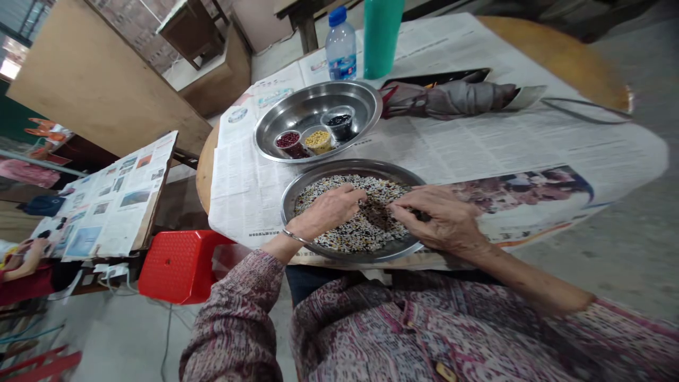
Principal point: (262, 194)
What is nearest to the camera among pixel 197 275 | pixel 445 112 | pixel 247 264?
pixel 247 264

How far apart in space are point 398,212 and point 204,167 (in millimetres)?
583

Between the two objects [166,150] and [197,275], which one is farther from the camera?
[166,150]

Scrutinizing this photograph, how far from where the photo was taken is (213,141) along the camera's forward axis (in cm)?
66.5

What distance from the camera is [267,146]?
0.454m

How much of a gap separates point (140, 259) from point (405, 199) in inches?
45.26

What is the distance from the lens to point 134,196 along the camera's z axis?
0.952 metres

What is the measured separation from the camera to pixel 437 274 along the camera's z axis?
0.291 meters

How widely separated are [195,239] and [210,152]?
436mm

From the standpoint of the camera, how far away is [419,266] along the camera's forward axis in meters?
0.270

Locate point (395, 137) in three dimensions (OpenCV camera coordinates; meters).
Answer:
(0.272, -0.156, 0.347)

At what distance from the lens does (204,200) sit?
0.557 m

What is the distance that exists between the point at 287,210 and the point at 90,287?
7.169 feet

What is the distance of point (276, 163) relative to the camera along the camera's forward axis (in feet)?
1.493

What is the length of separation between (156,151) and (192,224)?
711 mm

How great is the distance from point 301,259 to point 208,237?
386mm

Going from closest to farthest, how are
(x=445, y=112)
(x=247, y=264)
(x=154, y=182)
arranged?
(x=247, y=264)
(x=445, y=112)
(x=154, y=182)

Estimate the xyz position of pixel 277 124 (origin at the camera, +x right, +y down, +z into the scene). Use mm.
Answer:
(41, -256, 460)

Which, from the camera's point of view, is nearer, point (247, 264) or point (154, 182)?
point (247, 264)

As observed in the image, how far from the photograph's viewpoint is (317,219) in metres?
0.265

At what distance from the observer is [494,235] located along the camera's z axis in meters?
0.247

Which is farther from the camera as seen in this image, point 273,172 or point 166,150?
point 166,150

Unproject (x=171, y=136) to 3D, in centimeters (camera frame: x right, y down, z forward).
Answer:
(-54.8, -47.4, 103.1)
